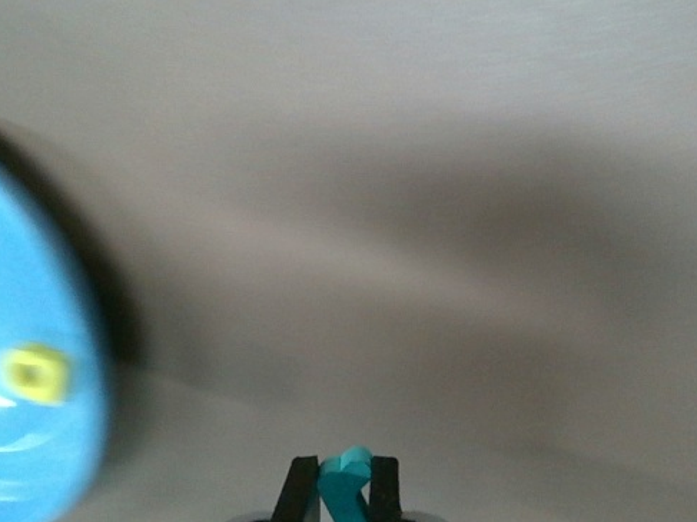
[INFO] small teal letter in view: yep
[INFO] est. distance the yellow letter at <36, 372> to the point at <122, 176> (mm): 94
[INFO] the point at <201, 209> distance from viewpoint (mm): 200
